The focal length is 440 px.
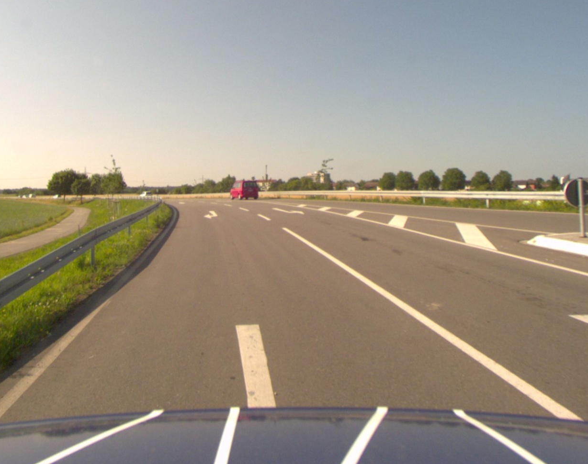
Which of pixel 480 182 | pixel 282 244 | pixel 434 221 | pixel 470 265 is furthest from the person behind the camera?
pixel 480 182

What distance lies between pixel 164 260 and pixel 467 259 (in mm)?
6334

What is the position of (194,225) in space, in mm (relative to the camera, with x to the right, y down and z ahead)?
(-4000, -264, 16879)

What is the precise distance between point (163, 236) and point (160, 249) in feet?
9.33

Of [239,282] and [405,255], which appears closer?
[239,282]

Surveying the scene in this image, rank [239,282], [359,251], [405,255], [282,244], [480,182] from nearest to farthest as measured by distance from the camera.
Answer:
[239,282] → [405,255] → [359,251] → [282,244] → [480,182]

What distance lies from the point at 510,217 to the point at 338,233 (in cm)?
764

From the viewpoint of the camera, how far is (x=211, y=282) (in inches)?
293

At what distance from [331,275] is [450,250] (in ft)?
12.1

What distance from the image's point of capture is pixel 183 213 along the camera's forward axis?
23209 mm

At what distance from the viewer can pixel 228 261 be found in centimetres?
922

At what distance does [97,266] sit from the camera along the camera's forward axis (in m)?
8.56

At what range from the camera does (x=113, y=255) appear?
30.6 feet

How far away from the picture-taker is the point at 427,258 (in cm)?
944

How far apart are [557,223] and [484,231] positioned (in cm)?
340

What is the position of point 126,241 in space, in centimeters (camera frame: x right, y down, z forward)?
(-458, 27, 1139)

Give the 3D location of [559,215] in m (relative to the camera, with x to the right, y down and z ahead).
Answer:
(9.97, -0.75, 18.25)

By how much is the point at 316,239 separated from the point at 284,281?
5.04m

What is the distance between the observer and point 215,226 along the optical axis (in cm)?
1648

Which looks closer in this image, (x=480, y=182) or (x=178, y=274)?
(x=178, y=274)

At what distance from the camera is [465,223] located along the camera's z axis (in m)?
15.7

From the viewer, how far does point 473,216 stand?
17949mm

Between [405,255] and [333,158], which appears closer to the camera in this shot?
[405,255]
